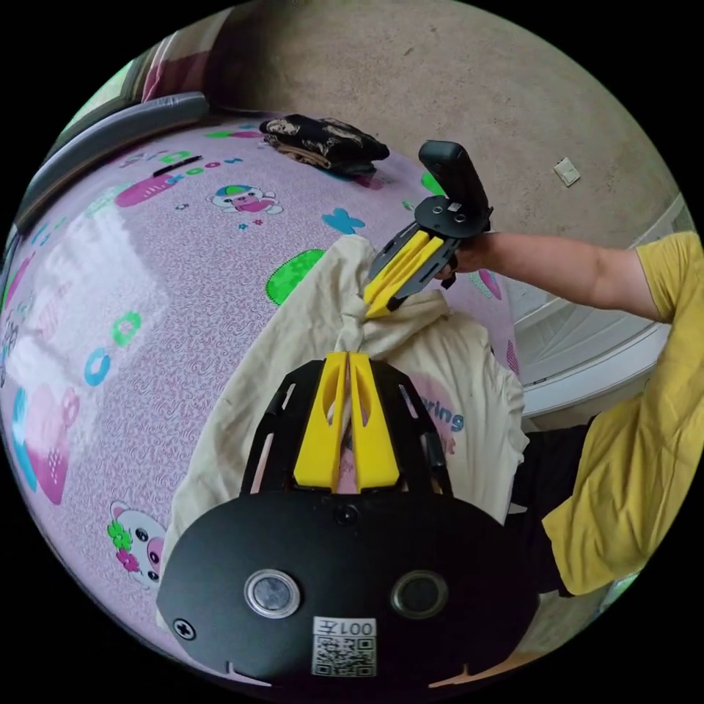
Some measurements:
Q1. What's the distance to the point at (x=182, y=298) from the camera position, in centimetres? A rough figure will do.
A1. 16 centimetres.

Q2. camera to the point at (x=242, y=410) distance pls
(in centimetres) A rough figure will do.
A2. 15 centimetres.

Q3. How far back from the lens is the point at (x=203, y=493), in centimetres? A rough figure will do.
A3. 11 centimetres.

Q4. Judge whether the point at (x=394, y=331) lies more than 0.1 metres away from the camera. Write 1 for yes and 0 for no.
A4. 1

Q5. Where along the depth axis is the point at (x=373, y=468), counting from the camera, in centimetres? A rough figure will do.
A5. 7 centimetres.

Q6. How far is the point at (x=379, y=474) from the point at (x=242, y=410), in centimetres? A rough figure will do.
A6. 14 centimetres.

